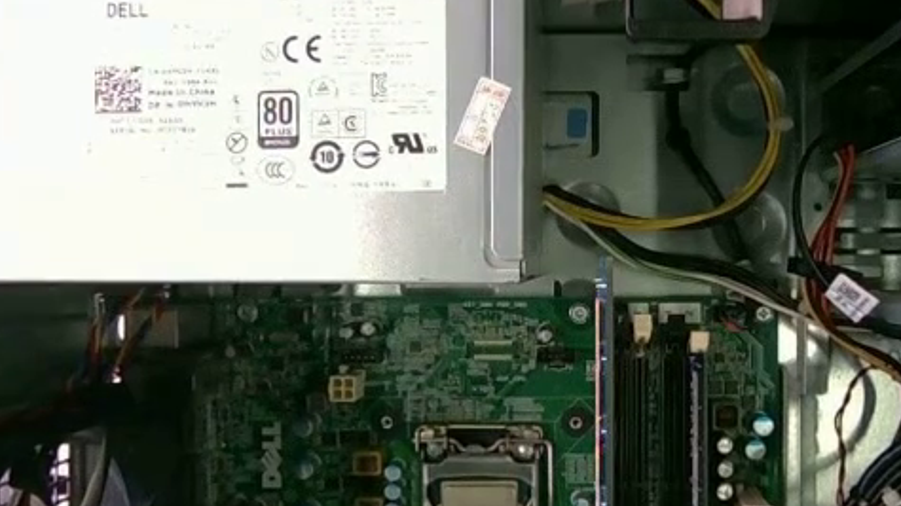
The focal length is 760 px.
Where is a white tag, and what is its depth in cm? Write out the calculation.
Location: (492, 95)
Edges: (469, 148), (495, 83)
Size in pixels = √((495 - 469)² + (148 - 83)²) = 70 px
Actual size ≈ 1.5 cm
Depth = focal length × actual size / size in pixels = 760 × 1.5 / 70 = 16.3 cm
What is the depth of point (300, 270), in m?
0.16
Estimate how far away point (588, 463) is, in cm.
29.7
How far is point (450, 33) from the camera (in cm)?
15.6
